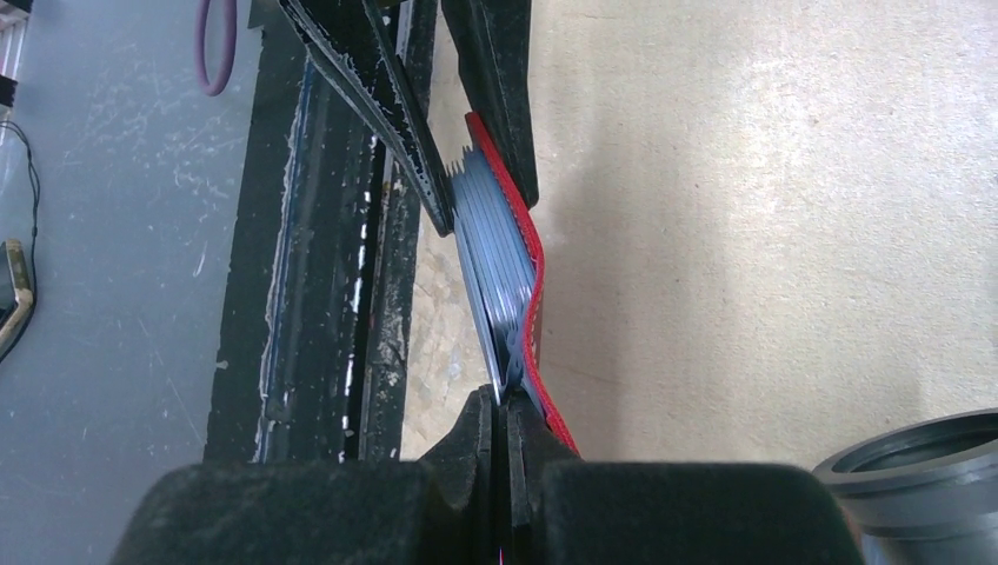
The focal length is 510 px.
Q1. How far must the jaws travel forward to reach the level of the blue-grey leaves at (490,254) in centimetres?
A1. 3.1 centimeters

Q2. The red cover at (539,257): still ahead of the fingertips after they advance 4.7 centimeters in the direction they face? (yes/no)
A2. no

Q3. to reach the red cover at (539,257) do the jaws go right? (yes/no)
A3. yes

